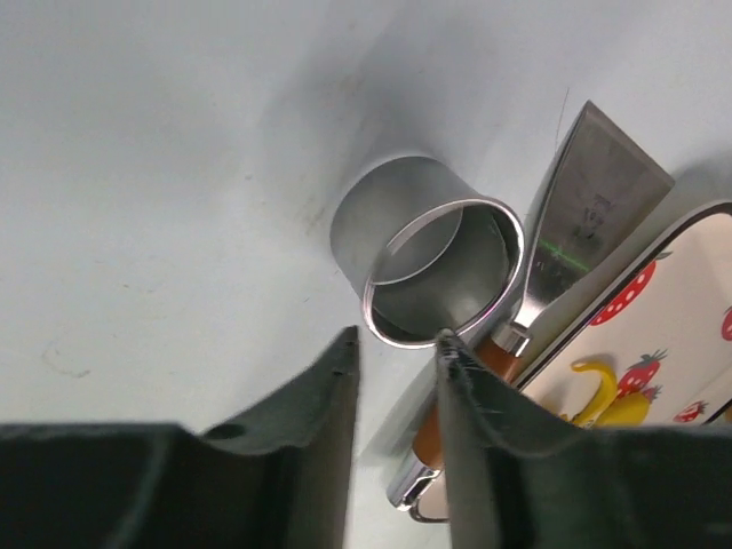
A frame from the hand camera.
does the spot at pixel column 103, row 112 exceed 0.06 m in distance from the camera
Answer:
yes
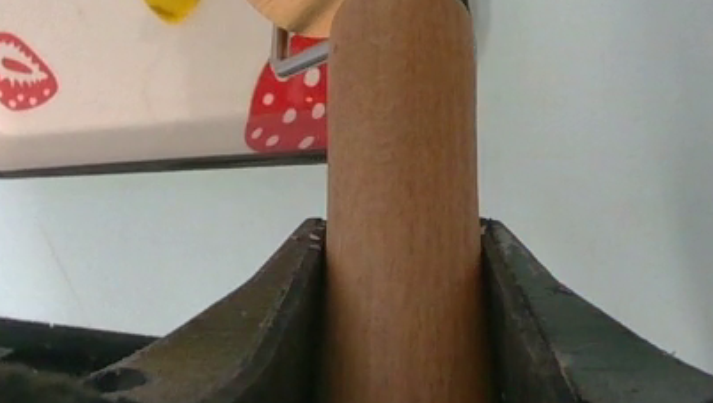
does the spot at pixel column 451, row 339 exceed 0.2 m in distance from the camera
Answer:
no
